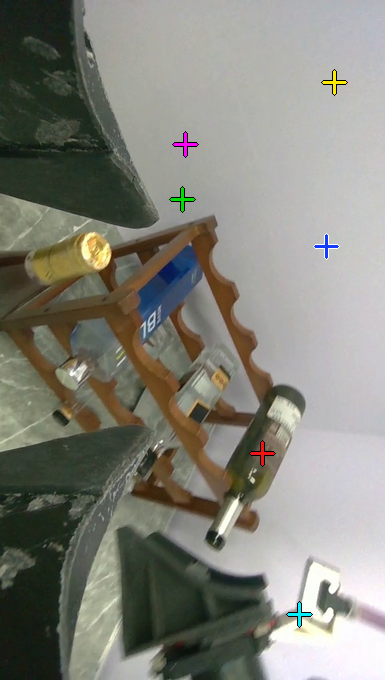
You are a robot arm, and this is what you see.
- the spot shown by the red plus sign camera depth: 53.2 cm
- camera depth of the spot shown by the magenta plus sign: 53.9 cm
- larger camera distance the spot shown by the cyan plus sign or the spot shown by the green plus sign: the spot shown by the green plus sign
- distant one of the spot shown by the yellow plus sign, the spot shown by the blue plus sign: the spot shown by the blue plus sign
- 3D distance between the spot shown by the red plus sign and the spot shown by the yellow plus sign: 50.7 cm
